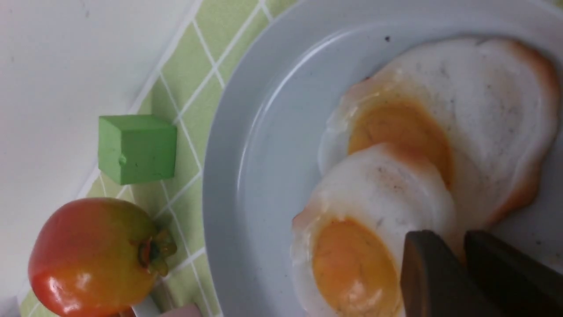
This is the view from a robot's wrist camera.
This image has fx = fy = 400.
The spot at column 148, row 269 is 1.0 in above the table.
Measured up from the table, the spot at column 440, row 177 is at 0.6 in.
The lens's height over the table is 5.3 in.
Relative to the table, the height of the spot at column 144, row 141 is 0.8 in.
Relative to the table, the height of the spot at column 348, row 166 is 0.9 in.
